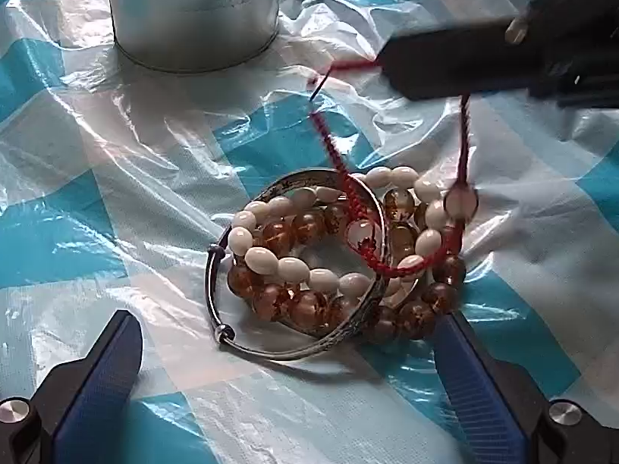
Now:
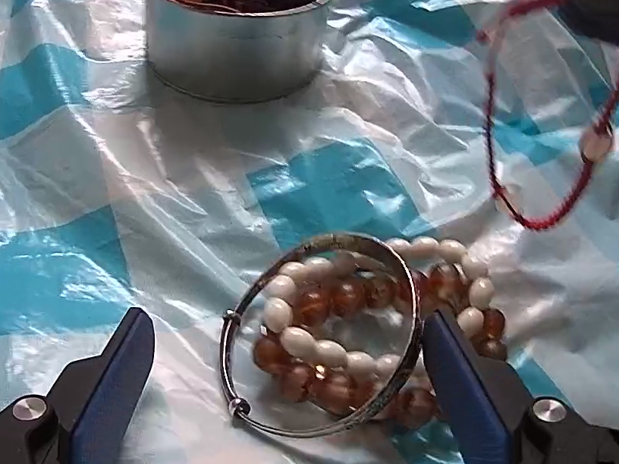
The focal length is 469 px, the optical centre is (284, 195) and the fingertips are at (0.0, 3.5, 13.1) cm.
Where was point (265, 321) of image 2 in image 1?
[233, 250]
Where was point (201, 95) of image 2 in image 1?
[168, 68]
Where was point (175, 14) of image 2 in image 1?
out of view
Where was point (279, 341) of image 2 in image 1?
[245, 263]
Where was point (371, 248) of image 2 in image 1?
[324, 177]
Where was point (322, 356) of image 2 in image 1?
[285, 271]
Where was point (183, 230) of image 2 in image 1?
[159, 185]
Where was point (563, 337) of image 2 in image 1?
[521, 249]
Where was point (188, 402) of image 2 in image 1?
[170, 330]
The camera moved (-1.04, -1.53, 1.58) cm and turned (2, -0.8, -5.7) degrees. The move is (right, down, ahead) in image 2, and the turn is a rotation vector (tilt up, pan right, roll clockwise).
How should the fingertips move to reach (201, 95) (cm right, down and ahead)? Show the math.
Same point in image 1: (168, 68)
Lens distortion: too large to triangulate
Depth ~ 22.0 cm
Right of the camera ~ -4.0 cm
Down from the camera ~ -4.9 cm
Offset = (right, down, depth) - fingertips = (-4.0, -4.9, 22.0) - (0.0, 3.5, 13.1) = (-4.0, -8.4, 8.9) cm
Between the fingers? no
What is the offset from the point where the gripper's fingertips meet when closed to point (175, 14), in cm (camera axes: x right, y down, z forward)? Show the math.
Same point in image 1: out of view, so can't triangulate
Depth ~ 19.2 cm
Right of the camera ~ -4.8 cm
Down from the camera ~ -8.0 cm
Offset = (right, down, depth) - fingertips = (-4.8, -8.0, 19.2) - (0.0, 3.5, 13.1) = (-4.8, -11.5, 6.1) cm
Between the fingers? no
